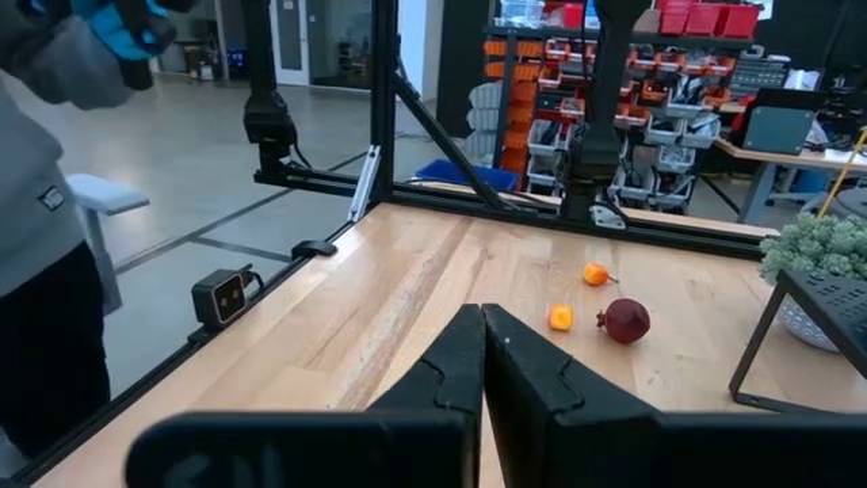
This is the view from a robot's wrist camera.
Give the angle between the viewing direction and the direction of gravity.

66 degrees

